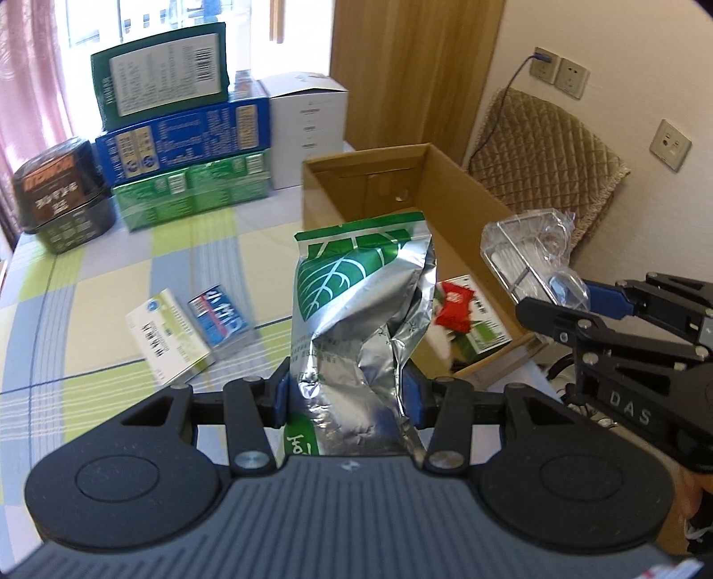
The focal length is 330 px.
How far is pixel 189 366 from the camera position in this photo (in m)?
0.33

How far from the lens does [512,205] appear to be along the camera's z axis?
2.630 ft

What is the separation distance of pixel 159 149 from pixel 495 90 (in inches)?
32.85

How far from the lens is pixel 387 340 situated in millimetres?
136

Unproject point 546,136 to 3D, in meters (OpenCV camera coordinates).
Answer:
(0.480, -0.360, 0.650)

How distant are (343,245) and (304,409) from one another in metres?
0.08

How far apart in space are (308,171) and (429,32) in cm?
56.7

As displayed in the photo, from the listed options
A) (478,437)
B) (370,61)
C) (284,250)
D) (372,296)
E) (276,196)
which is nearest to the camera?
(372,296)

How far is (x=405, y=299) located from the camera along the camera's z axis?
0.461ft

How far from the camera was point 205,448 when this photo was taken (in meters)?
0.29

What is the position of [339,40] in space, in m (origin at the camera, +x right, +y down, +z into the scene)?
(-0.022, -0.513, 0.564)

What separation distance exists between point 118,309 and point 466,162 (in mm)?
1001

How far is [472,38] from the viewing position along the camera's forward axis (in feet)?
2.18

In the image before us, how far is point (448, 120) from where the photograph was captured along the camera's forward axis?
0.86 m

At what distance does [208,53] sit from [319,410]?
45.9cm

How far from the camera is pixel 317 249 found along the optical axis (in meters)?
0.16

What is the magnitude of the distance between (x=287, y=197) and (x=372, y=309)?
1.591ft

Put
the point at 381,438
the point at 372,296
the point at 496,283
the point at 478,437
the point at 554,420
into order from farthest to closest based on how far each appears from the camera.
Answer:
1. the point at 496,283
2. the point at 478,437
3. the point at 372,296
4. the point at 381,438
5. the point at 554,420

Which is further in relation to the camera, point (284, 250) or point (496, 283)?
point (284, 250)

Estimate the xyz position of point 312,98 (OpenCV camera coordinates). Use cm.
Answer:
(-6.0, -30.0, 47.5)

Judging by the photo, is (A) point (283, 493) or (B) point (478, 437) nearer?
(A) point (283, 493)

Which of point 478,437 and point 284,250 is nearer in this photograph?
point 478,437

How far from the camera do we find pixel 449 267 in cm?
49.4
